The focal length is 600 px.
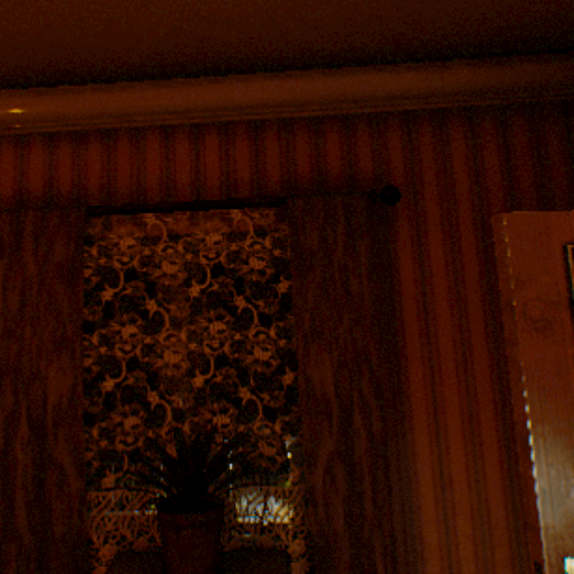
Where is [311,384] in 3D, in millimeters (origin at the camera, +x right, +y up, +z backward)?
(100, -448, -2983)

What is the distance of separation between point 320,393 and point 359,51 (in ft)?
5.50

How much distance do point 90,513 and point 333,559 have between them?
52.9 ft

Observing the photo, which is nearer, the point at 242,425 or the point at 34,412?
the point at 34,412

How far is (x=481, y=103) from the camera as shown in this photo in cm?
315

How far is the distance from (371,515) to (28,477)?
1.63 metres

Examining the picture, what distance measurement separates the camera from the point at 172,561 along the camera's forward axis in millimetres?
2537

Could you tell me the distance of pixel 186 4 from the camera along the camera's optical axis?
227 centimetres

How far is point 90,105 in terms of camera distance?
3026mm

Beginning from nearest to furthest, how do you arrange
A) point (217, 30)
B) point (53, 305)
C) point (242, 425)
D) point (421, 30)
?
point (217, 30) → point (421, 30) → point (53, 305) → point (242, 425)

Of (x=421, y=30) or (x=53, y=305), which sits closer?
(x=421, y=30)

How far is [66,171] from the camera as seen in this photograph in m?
3.08

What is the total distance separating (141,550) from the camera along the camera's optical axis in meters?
2.94

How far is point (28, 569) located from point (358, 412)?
173 cm

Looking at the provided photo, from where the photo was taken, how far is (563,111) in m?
3.21

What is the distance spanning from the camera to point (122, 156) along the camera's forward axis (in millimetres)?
3093

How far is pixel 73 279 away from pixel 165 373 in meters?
0.69

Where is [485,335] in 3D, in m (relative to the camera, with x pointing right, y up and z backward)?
(0.96, -0.22, -3.15)

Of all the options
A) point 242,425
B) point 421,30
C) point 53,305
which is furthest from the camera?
point 242,425

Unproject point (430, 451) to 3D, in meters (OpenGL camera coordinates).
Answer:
(0.67, -0.77, -3.12)

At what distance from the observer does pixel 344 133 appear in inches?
124

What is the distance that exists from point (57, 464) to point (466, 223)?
236cm
